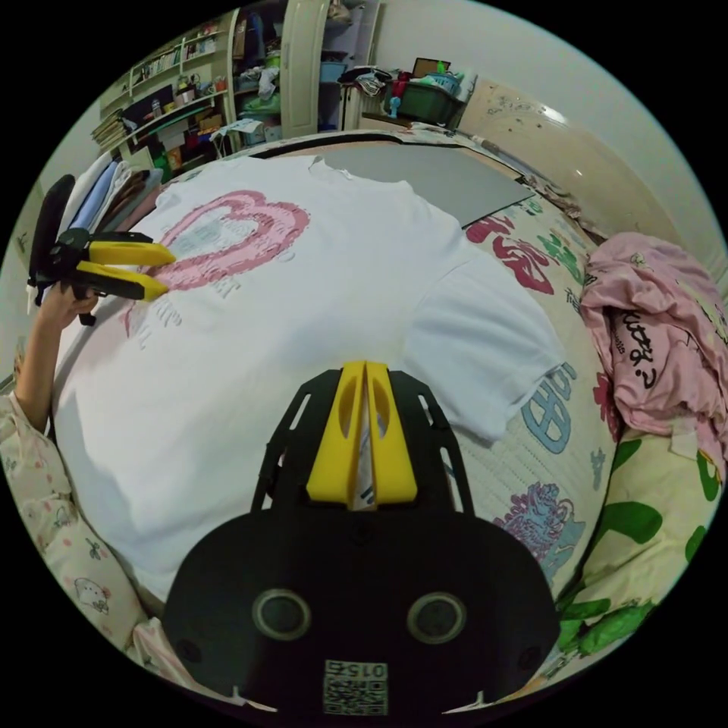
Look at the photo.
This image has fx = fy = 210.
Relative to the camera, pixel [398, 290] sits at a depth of 31.5 centimetres.
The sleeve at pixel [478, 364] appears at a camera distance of 29.4 centimetres.
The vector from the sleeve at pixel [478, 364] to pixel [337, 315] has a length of 21.8 centimetres.
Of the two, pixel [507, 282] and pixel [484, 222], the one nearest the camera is pixel [507, 282].
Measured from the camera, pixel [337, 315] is 28.7 centimetres away.
